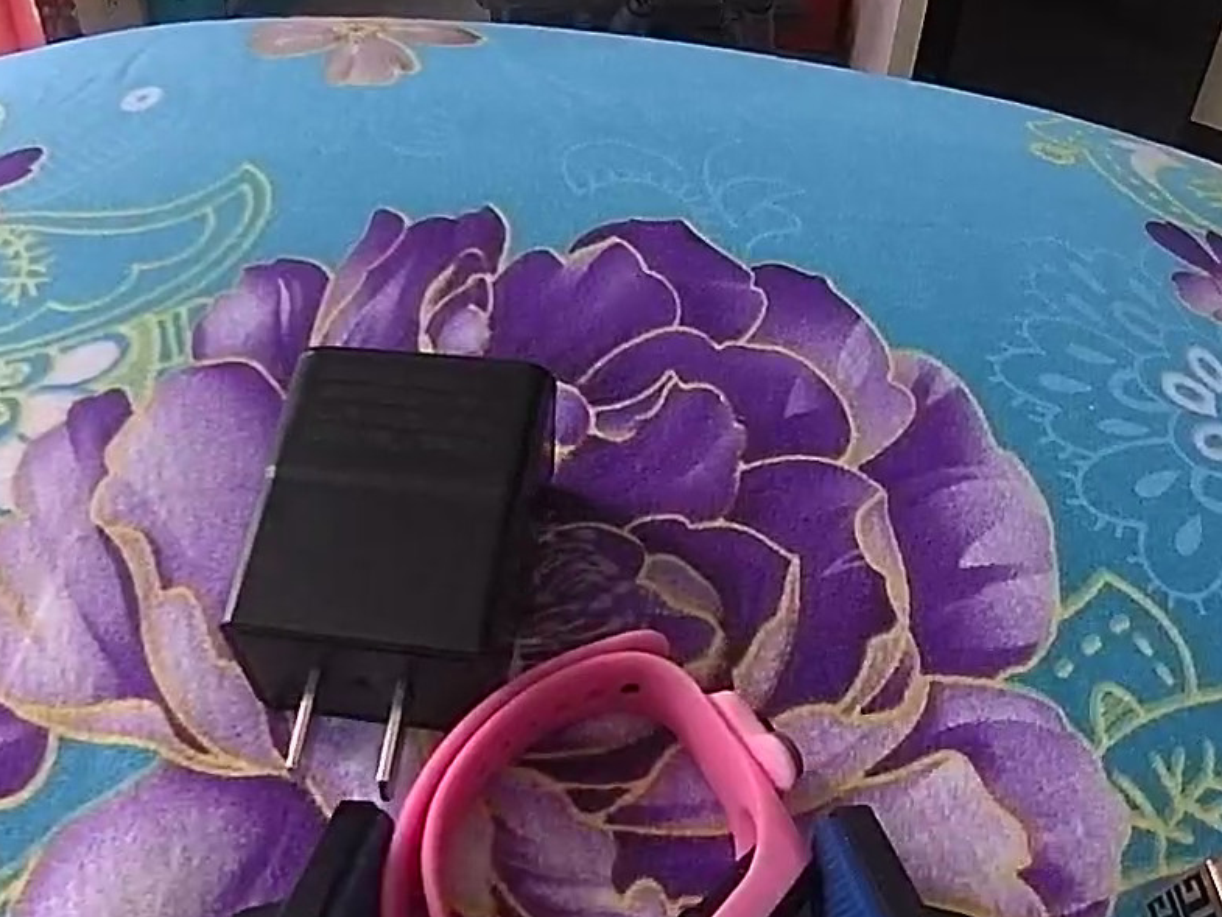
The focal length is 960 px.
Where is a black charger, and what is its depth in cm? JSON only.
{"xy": [397, 509], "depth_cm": 12.9}
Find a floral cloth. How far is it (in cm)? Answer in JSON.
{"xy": [732, 206], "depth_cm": 21.2}
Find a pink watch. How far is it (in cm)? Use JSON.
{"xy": [576, 875], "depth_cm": 12.6}
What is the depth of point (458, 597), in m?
0.12
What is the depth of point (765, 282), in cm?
19.5
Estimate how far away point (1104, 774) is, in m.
0.13
